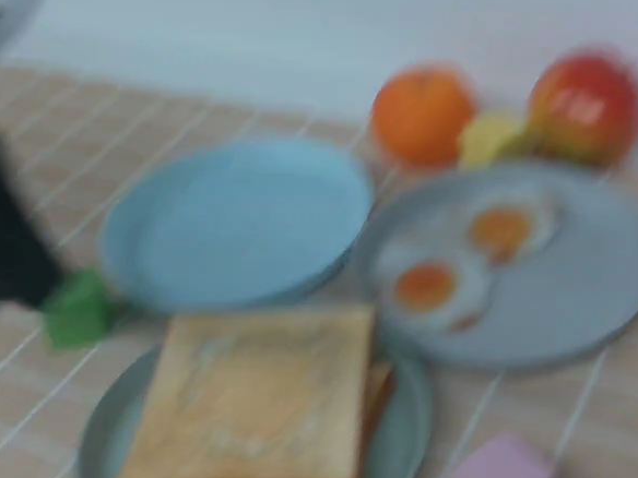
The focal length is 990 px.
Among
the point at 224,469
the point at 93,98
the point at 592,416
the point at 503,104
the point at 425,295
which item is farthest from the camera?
the point at 93,98

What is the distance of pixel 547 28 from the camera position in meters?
0.71

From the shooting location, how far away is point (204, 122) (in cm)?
82.1

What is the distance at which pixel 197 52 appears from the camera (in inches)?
35.64

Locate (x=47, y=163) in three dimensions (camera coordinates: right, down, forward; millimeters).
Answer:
(-220, -62, 806)

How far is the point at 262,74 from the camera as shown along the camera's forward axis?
34.05 inches

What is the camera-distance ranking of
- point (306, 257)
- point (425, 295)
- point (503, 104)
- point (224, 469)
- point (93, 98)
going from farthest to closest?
point (93, 98) → point (503, 104) → point (306, 257) → point (425, 295) → point (224, 469)

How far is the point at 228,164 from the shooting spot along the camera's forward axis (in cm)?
74.7

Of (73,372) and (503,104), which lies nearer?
(73,372)

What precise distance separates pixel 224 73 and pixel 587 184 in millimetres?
368

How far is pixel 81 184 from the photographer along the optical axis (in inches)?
30.35

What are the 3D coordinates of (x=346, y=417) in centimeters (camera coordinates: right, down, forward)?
(1.4, 8.7, 48.5)

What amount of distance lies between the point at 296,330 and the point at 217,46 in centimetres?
42.0

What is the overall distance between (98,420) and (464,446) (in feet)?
0.65

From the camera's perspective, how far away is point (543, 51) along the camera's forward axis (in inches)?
28.30

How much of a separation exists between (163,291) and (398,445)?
0.692 feet

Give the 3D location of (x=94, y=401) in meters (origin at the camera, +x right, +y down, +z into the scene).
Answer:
(-0.131, 0.095, 0.582)

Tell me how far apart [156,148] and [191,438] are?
35.9 cm

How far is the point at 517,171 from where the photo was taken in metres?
0.66

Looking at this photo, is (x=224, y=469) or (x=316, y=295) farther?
(x=316, y=295)

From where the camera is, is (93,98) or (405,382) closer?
(405,382)

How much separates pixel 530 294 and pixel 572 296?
0.081 feet

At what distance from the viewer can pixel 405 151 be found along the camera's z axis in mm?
698
